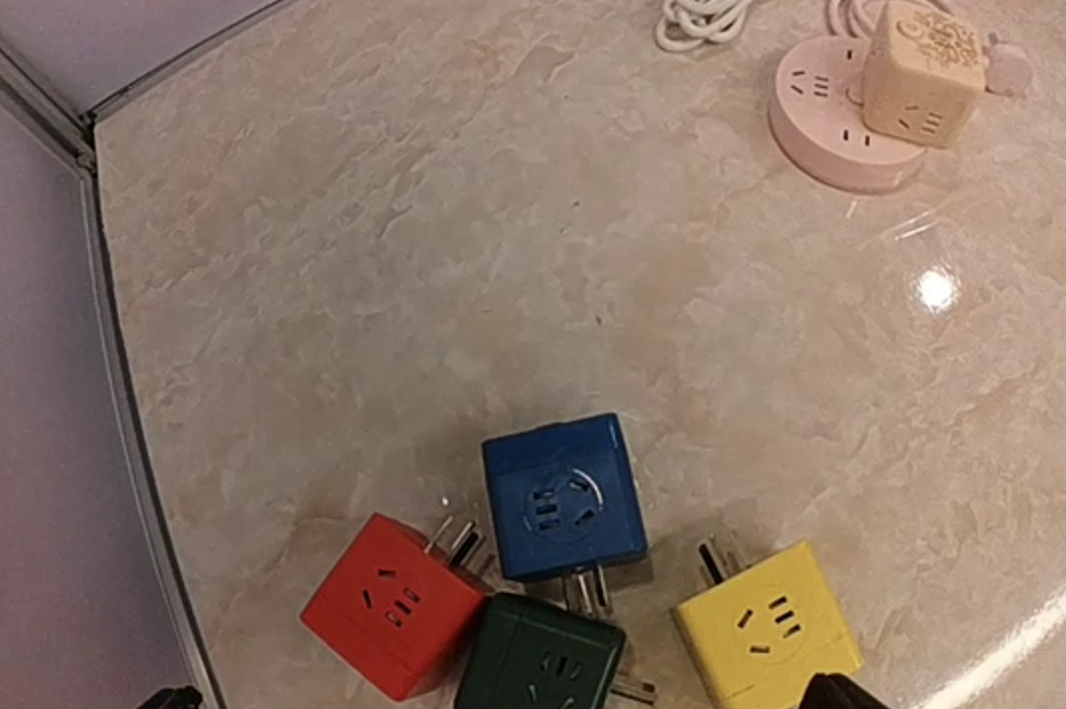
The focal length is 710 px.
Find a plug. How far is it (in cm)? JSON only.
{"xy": [397, 603], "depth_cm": 27.9}
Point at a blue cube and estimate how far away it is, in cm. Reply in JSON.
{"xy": [562, 489], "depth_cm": 28.2}
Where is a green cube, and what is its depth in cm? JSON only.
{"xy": [544, 663], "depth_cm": 26.3}
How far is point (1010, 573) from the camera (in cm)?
27.9
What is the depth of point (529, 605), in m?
0.273
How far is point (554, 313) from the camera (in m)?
0.373
